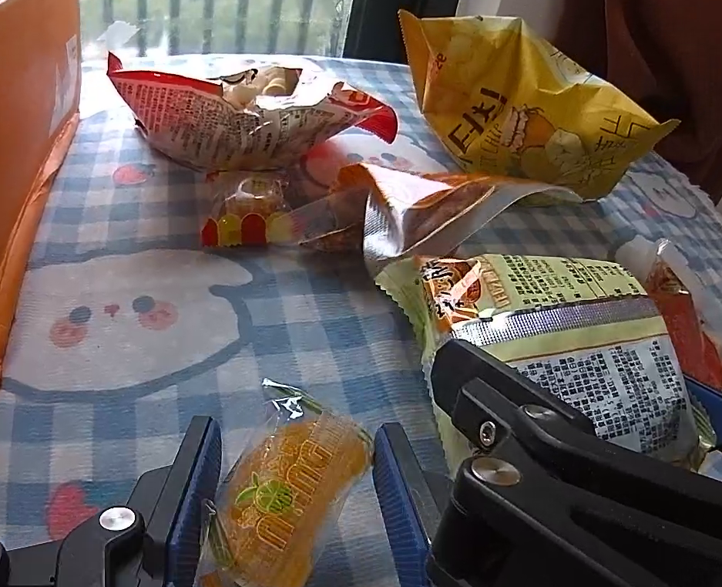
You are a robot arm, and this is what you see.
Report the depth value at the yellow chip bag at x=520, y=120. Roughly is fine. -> About 221mm
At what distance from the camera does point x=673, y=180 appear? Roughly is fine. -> About 445mm
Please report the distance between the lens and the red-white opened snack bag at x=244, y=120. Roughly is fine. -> About 211mm
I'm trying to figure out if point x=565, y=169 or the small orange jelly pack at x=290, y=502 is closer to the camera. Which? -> The small orange jelly pack at x=290, y=502
